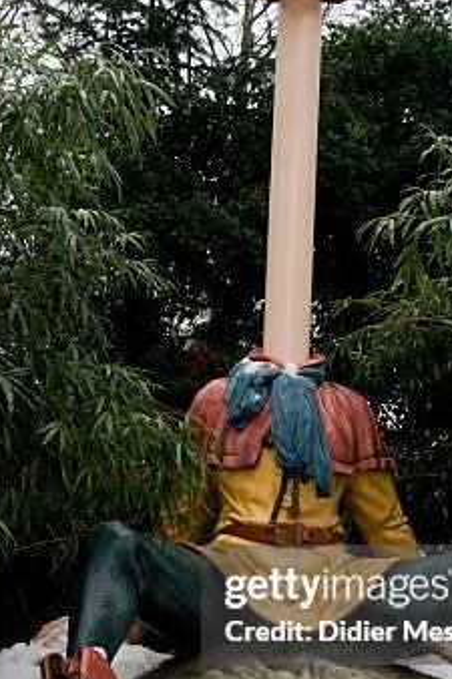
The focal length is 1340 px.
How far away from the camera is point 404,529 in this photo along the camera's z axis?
11.9ft

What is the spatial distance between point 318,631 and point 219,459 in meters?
0.52

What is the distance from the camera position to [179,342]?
566cm

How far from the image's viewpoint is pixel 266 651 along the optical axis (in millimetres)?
3358

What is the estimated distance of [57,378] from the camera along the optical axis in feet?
10.3

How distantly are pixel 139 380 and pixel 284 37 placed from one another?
45.0 inches

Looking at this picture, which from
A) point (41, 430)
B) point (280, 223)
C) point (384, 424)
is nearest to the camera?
point (41, 430)

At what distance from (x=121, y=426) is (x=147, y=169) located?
2.78 metres

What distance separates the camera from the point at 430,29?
6.07m

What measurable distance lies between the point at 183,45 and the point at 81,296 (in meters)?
3.20

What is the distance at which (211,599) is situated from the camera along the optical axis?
3322 mm

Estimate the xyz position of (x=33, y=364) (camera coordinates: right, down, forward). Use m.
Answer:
(-0.45, 0.06, 3.15)

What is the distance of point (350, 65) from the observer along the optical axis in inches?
239

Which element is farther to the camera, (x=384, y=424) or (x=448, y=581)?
(x=384, y=424)

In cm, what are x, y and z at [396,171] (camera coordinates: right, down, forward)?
(73, -71, 570)

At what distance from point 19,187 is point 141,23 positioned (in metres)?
3.26

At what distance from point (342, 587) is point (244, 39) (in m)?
4.39

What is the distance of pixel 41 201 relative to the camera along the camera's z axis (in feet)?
11.1

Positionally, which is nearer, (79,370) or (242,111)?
(79,370)

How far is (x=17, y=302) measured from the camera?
10.7 feet

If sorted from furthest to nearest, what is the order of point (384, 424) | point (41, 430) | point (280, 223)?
point (384, 424) > point (280, 223) > point (41, 430)

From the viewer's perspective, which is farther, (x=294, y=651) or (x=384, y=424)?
(x=384, y=424)

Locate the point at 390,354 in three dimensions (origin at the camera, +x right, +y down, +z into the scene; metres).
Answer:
(0.54, 0.05, 4.38)
